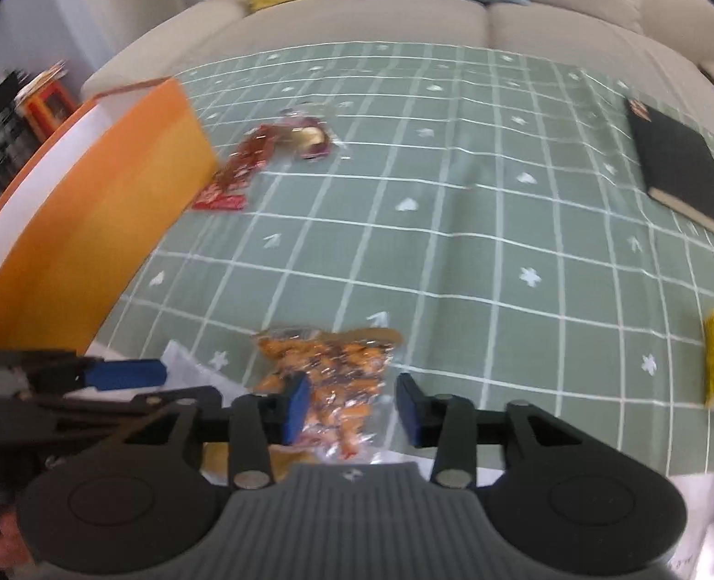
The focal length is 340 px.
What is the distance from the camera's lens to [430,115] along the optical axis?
12.35 inches

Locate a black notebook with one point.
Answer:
(676,164)

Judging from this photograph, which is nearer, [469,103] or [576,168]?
[576,168]

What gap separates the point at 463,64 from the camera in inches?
15.06

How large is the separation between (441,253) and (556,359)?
104 mm

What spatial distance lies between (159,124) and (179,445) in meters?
0.274

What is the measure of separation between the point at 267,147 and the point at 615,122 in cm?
39.0

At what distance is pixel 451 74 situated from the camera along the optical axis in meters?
0.364

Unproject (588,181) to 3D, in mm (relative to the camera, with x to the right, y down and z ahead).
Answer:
(203, -96, 242)

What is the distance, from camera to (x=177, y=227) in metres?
0.287

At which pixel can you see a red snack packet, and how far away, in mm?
(239, 173), 293 mm

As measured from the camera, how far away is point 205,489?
5.0 cm

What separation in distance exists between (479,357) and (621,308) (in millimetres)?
115

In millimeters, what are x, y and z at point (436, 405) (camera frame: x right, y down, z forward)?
(23, 33, 94)

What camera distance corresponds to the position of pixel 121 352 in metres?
0.228

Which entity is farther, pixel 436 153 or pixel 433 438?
pixel 436 153

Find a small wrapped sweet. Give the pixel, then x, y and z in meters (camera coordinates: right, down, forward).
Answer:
(311, 134), at (-0.040, -0.137, 0.282)

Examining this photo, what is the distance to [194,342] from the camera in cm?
22.3

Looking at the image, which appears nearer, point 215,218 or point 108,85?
point 215,218

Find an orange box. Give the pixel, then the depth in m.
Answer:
(106, 210), 0.218 m

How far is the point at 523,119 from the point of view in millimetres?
297
